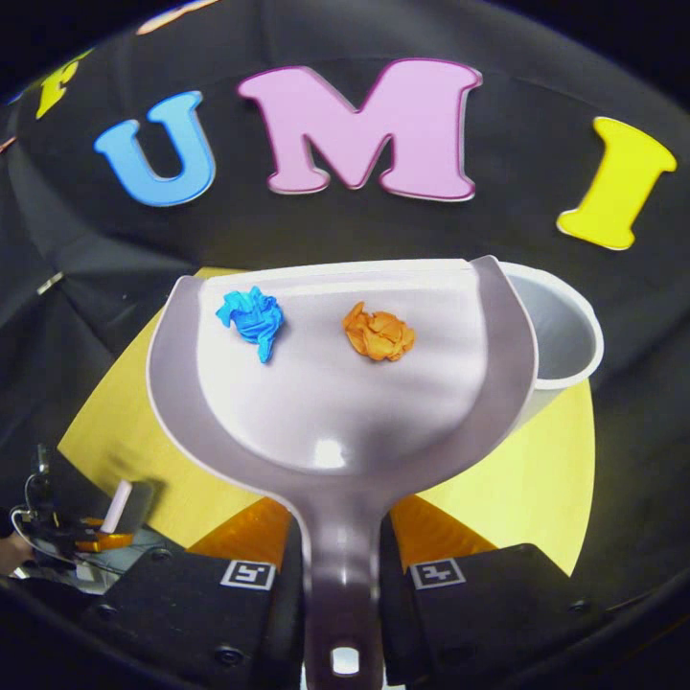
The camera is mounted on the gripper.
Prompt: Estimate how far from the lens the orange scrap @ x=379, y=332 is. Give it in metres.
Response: Around 0.166 m.

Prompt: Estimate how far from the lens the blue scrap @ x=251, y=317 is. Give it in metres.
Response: Around 0.176 m.

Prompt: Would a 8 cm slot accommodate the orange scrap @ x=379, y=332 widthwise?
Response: yes

